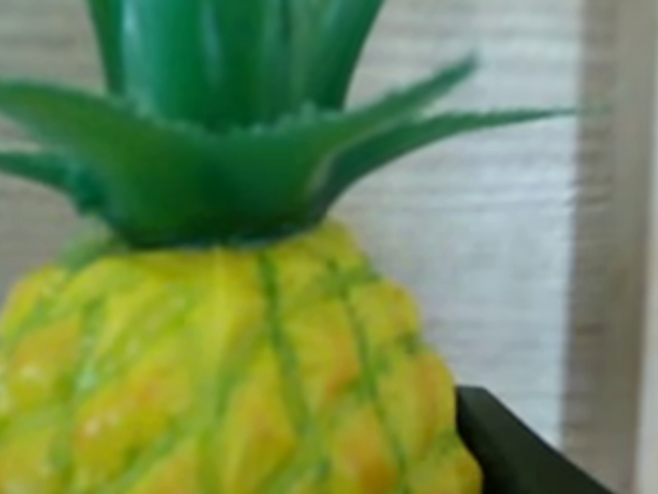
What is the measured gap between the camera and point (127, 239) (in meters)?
0.094

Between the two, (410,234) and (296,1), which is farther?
(410,234)

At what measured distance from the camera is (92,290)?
88 mm

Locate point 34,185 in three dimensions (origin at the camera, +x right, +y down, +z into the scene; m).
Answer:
(-0.047, -0.010, 0.136)

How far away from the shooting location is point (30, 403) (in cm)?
8.4

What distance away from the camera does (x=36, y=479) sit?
80 mm

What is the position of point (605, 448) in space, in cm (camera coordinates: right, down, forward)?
(4.6, 3.4, 14.7)

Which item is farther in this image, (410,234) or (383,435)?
(410,234)

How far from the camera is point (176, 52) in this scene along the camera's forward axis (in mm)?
84

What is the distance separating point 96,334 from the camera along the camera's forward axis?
8.5 cm

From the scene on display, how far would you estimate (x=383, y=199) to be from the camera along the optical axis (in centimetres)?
14.3

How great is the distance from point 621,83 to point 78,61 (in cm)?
8.9

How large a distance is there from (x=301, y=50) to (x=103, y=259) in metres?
0.030

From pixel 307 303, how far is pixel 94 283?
22 mm

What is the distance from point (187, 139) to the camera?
0.263 ft

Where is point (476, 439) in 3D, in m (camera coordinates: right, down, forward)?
(0.017, 0.022, 0.101)

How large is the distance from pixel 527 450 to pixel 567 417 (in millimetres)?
60

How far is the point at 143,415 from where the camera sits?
7.9 centimetres

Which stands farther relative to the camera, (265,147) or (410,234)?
(410,234)
